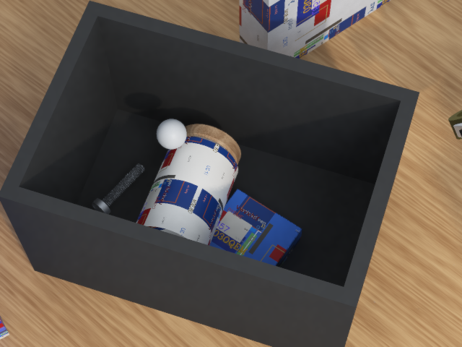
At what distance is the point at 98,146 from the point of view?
107.6 centimetres

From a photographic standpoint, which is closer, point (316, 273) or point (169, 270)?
point (169, 270)

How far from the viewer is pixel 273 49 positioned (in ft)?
3.533

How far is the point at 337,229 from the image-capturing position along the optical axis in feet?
3.428

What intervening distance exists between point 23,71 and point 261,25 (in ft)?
0.859

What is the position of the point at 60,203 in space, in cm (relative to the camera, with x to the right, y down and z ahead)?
(-13.7, 2.4, 87.7)

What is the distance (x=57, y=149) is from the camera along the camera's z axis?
0.953 metres

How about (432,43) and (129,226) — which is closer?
(129,226)

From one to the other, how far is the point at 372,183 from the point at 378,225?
0.668 ft

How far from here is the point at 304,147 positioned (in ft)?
3.427

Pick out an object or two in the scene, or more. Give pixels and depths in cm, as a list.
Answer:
- bolt (118,190): 105.1 cm

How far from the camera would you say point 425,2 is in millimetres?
1161

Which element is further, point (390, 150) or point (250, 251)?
point (250, 251)

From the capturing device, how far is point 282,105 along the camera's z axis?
98.8 centimetres

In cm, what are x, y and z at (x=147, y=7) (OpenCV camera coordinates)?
(-8.9, -17.7, 116.2)

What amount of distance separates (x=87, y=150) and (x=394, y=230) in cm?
30.5

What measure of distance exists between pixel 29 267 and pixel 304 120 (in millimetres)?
295

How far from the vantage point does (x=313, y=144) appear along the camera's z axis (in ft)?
3.395
